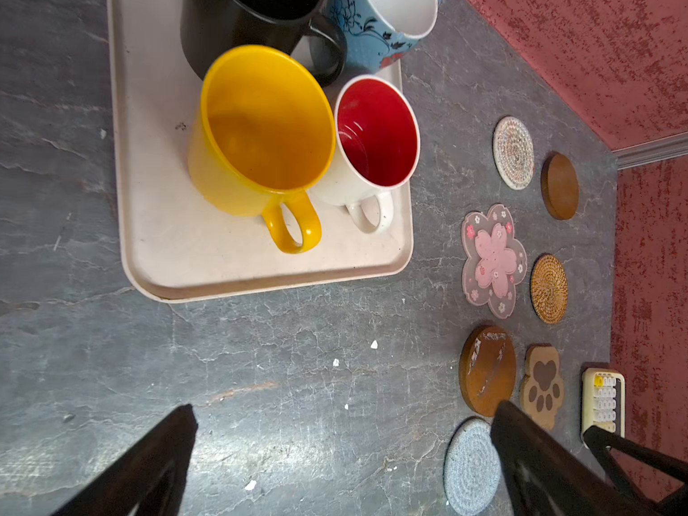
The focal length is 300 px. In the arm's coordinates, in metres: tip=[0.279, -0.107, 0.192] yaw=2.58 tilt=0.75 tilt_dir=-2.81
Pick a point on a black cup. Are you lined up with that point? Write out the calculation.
Black cup: pixel (243, 21)
Where the gripper would land, going straight down: (228, 333)
Error right in the picture ~ -0.013 m (measured in the arm's xy plane; from this camera angle, the point appears right of the landing spot)
Error up in the picture ~ 0.186 m
Picture right, in the arm's axes = (cos(yaw), sin(yaw)) = (cos(2.58), sin(2.58)) = (-0.846, 0.533)
Picture up, in the arm's axes = (-sin(yaw), cos(yaw)) = (-0.533, -0.846)
Move = error right * picture right + error up * picture up = -0.013 * (-0.846, 0.533) + 0.186 * (-0.533, -0.846) = (-0.088, -0.164) m
Goal = tip + move = (0.279, -0.107) + (-0.088, -0.164) = (0.191, -0.271) m
Distance to move = sqrt((-0.088)**2 + (-0.164)**2) = 0.186 m
Lined up (within 0.02 m)? 0.186 >= 0.02, so no
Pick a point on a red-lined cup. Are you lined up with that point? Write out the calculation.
Red-lined cup: pixel (375, 133)
Where the gripper would land, going straight down: (228, 333)
Error right in the picture ~ 0.123 m
Error up in the picture ~ 0.171 m
Picture right, in the arm's axes = (cos(yaw), sin(yaw)) = (cos(2.58), sin(2.58)) = (-0.846, 0.533)
Picture up, in the arm's axes = (-sin(yaw), cos(yaw)) = (-0.533, -0.846)
Move = error right * picture right + error up * picture up = 0.123 * (-0.846, 0.533) + 0.171 * (-0.533, -0.846) = (-0.195, -0.079) m
Goal = tip + move = (0.279, -0.107) + (-0.195, -0.079) = (0.084, -0.186) m
Distance to move = sqrt((-0.195)**2 + (-0.079)**2) = 0.210 m
Lined up (within 0.02 m)? 0.210 >= 0.02, so no
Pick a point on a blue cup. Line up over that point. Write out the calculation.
Blue cup: pixel (383, 21)
Where the gripper would land, going straight down: (228, 333)
Error right in the picture ~ 0.079 m
Error up in the picture ~ 0.212 m
Picture right, in the arm's axes = (cos(yaw), sin(yaw)) = (cos(2.58), sin(2.58)) = (-0.846, 0.533)
Picture up, in the arm's axes = (-sin(yaw), cos(yaw)) = (-0.533, -0.846)
Move = error right * picture right + error up * picture up = 0.079 * (-0.846, 0.533) + 0.212 * (-0.533, -0.846) = (-0.180, -0.137) m
Goal = tip + move = (0.279, -0.107) + (-0.180, -0.137) = (0.099, -0.244) m
Distance to move = sqrt((-0.180)**2 + (-0.137)**2) = 0.226 m
Lined up before the move (within 0.02 m)? 0.226 >= 0.02, so no
